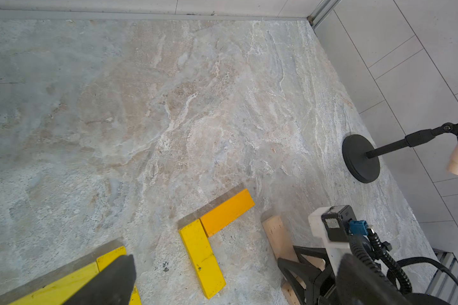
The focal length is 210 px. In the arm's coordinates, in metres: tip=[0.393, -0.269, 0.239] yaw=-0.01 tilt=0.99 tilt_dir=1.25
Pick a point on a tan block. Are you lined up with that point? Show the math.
Tan block: at (275, 231)
Where the gripper would land if it went straight down: (161, 254)
Error right in the image ≈ 0.172 m
Error up in the image ≈ 0.031 m
Image right, in the arm's axes = (cos(yaw), sin(yaw)) = (cos(-0.01), sin(-0.01)) = (1.000, -0.010)
Image up, in the arm's axes = (-sin(yaw), cos(yaw)) = (0.010, 1.000)
Move = error right × image right + error up × image up = 0.172 × (1.000, -0.010) + 0.031 × (0.010, 1.000) = (0.172, 0.029) m
Target = tip + move = (0.393, -0.269) + (0.172, 0.029) = (0.565, -0.240) m
Distance to move = √(0.172² + 0.029²) = 0.174 m
Lined up (within 0.02 m)? 0.174 ≥ 0.02, so no
